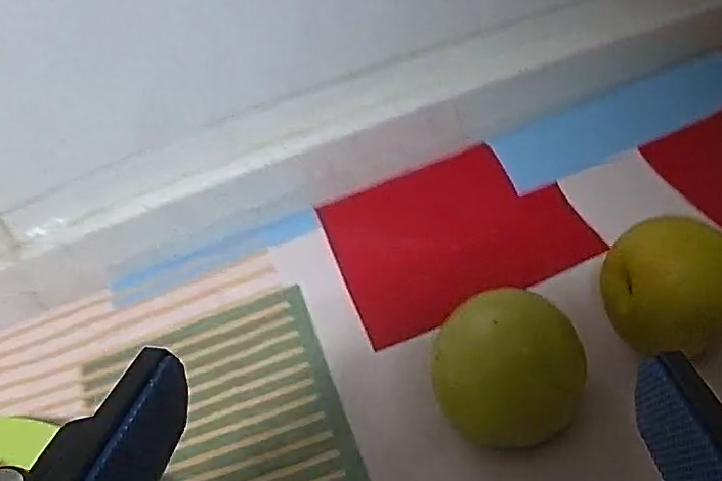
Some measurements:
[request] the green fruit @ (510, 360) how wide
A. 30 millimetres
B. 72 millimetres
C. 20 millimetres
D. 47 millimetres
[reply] D
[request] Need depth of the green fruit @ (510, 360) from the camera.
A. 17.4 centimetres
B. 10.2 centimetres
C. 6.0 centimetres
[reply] A
